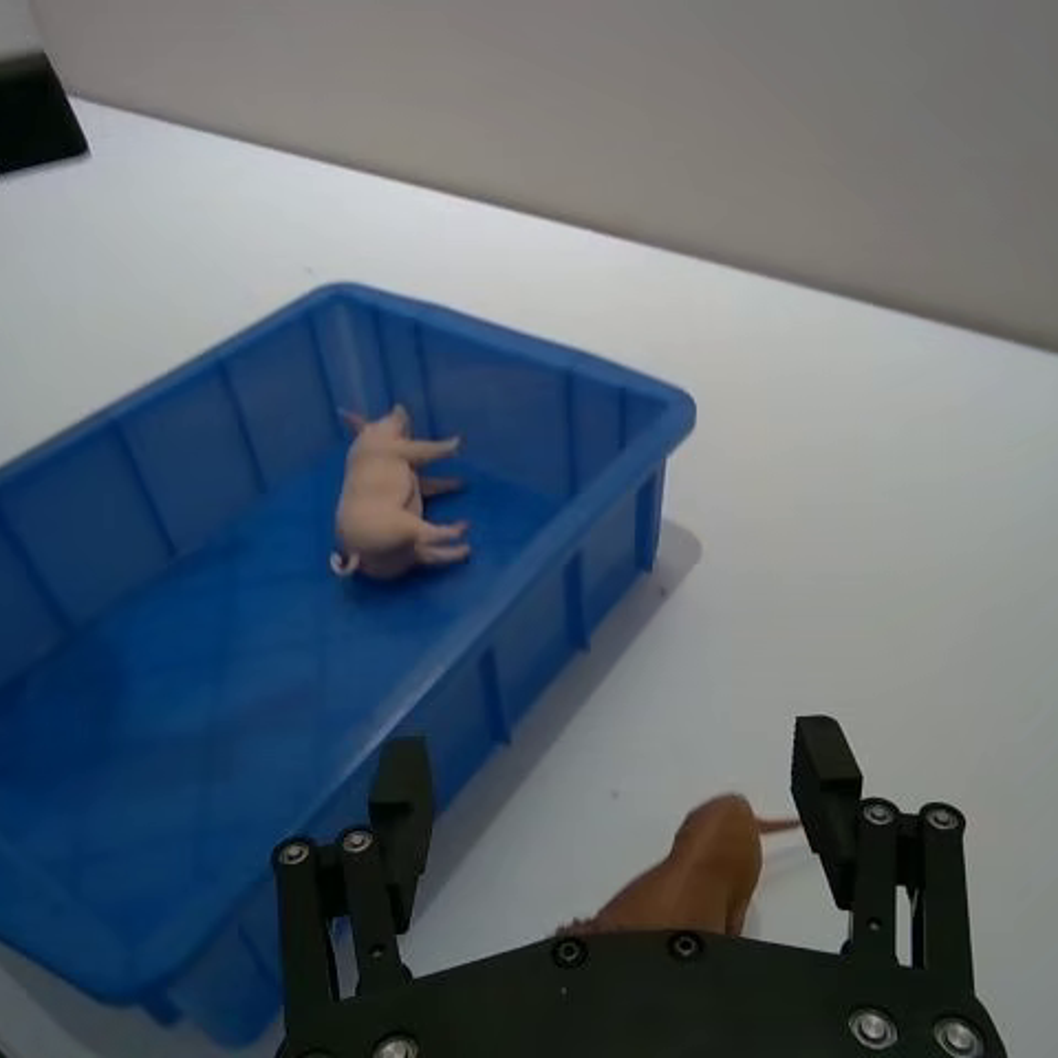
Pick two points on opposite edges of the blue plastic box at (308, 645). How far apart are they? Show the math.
True size ≈ 18.0 cm
Edge pixels: (58, 435), (470, 781)
Size in pixels = √((470 − 58)² + (781 − 435)²) = 538 px
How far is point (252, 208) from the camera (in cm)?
61.5
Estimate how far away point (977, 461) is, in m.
0.40
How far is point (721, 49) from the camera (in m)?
0.48
